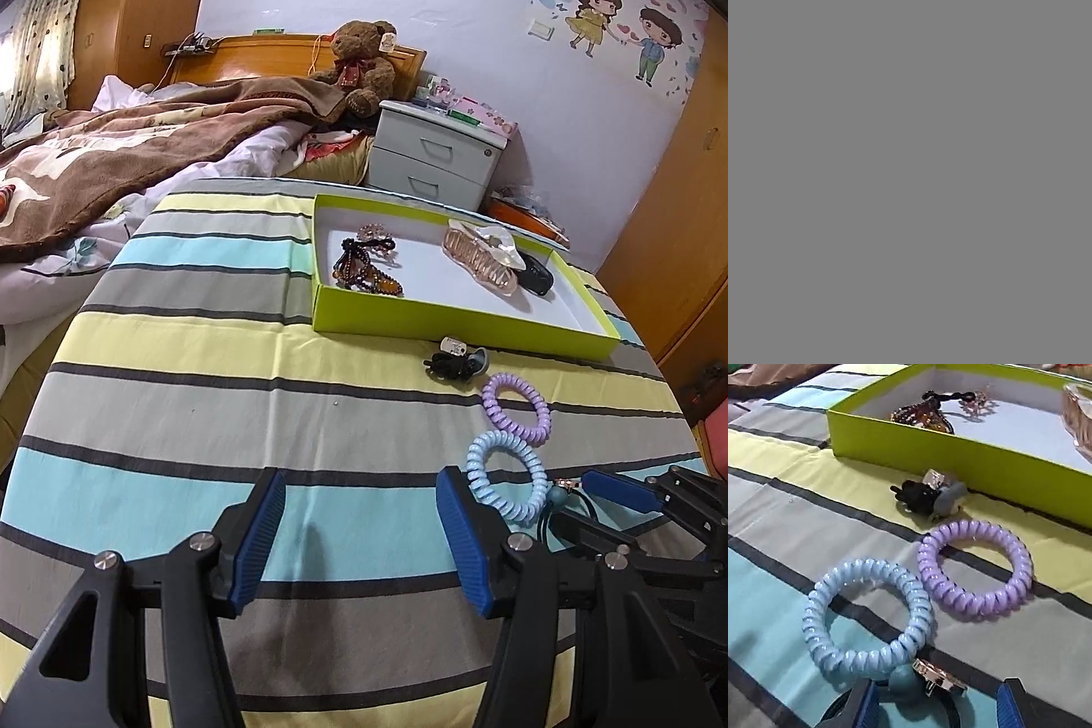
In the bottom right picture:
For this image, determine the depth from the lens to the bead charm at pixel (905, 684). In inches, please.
4.8 in, roughly.
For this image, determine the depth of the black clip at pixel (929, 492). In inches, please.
7.2 in, roughly.
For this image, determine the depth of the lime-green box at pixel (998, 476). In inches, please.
7.4 in, roughly.
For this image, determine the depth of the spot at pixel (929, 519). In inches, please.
7.4 in, roughly.
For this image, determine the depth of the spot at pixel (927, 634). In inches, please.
5.4 in, roughly.
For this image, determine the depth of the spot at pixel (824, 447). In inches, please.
10.3 in, roughly.
